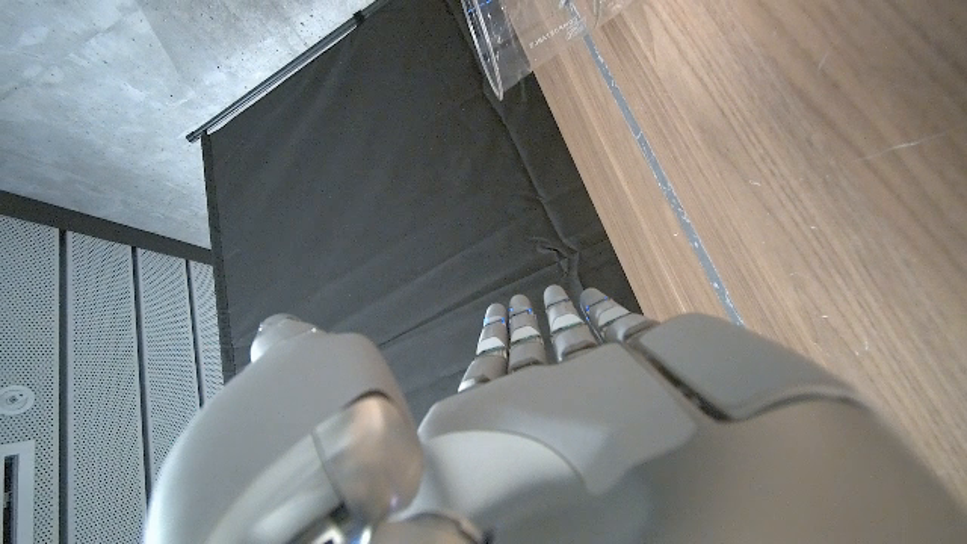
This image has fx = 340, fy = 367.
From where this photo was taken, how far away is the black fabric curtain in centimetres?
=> 74.3
